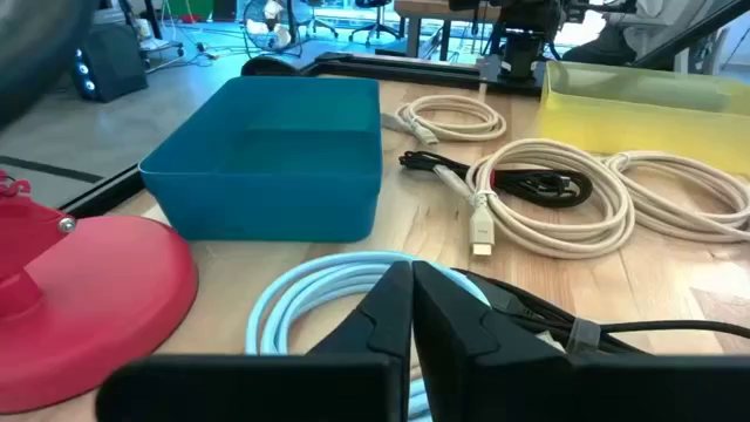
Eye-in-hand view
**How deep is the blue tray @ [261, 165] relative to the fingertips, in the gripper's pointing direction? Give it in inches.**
about 12.6in

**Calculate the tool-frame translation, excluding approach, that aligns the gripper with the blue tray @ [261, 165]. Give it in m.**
0.141m left, 0.038m down

